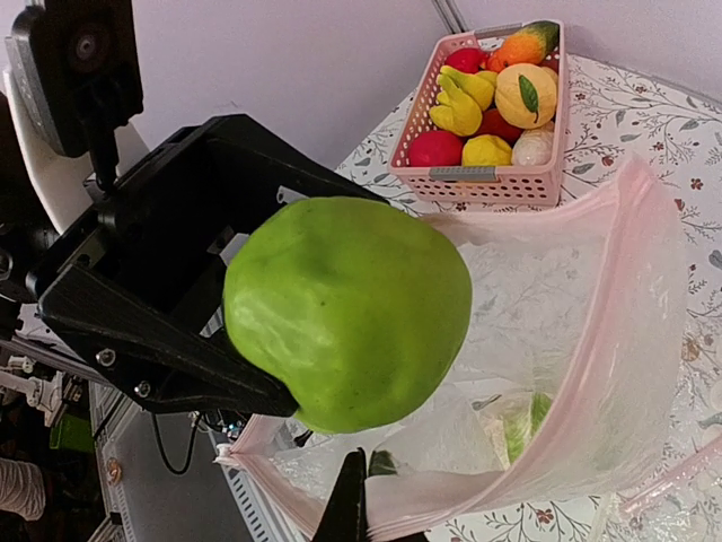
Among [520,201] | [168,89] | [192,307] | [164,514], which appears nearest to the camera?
[192,307]

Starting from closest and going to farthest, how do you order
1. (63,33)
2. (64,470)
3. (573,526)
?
(63,33) < (573,526) < (64,470)

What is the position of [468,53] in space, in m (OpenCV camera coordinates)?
(0.162, -0.329, 0.511)

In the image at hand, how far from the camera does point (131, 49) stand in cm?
9.0

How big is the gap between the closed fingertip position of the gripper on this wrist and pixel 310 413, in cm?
2.1

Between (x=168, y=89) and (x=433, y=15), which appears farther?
(x=433, y=15)

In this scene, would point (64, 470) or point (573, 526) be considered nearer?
point (573, 526)

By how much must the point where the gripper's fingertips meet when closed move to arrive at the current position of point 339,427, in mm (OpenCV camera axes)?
(-8, -11, 3)

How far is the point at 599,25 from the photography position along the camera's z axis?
16.40 inches

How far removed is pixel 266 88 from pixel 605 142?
51.8cm

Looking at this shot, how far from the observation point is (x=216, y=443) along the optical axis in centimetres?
53.3

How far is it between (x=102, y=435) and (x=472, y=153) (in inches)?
40.07

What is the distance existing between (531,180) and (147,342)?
39.2 cm

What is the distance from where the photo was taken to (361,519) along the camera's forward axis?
6.4cm

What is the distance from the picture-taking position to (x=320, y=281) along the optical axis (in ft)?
0.288

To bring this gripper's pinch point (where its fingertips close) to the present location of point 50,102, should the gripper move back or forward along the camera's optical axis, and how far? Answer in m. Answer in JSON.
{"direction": "back", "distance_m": 0.020}

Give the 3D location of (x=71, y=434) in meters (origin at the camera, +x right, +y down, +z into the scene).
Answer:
(-2.117, 1.198, 2.061)

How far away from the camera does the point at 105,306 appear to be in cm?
8.9

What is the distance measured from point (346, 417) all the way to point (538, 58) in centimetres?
49.6

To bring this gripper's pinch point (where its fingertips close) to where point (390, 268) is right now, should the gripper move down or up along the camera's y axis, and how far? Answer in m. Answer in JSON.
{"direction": "up", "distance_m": 0.053}

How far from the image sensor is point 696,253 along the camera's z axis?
293 millimetres

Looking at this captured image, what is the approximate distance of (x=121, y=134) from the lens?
4.78 inches

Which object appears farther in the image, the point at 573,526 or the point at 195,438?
the point at 195,438

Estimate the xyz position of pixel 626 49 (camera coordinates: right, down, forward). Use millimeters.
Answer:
(390, -325, 411)

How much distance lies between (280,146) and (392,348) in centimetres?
8.8

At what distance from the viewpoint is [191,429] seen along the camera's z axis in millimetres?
576

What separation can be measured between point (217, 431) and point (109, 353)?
517 millimetres
